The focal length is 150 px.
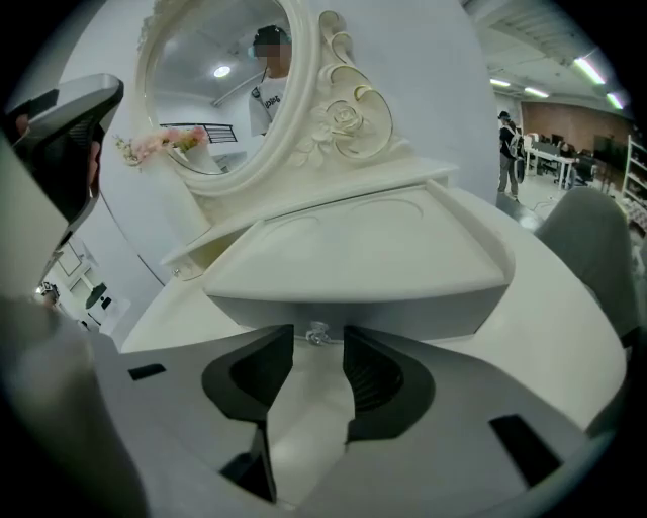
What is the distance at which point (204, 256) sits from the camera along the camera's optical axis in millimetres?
337

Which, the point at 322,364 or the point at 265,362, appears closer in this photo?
the point at 265,362

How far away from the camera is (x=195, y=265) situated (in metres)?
0.340

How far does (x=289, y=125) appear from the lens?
0.226 m

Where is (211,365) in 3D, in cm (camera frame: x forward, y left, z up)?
(4.3, 4.2, -4.2)

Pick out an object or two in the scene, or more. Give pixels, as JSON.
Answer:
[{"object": "tiny clear knob", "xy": [317, 331]}, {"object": "smooth white bench", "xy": [557, 303]}, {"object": "scroll-carved oval mirror", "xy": [222, 91]}]

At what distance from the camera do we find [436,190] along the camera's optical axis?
0.125 meters

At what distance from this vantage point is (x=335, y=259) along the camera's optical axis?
10.9 centimetres

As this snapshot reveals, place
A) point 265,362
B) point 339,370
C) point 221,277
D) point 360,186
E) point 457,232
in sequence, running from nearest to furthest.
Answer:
1. point 265,362
2. point 457,232
3. point 339,370
4. point 221,277
5. point 360,186

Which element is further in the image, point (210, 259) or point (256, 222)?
point (210, 259)

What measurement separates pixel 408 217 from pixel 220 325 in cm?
28.1

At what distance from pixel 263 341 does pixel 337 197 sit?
17.6 cm

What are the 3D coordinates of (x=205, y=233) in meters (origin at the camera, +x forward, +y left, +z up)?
(0.329, 0.294, 0.055)

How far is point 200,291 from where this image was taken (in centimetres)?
30.0

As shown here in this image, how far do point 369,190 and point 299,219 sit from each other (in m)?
0.097

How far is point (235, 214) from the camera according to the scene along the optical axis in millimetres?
367

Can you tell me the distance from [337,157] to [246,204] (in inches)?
9.57

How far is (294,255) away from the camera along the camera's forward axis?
5.20 inches
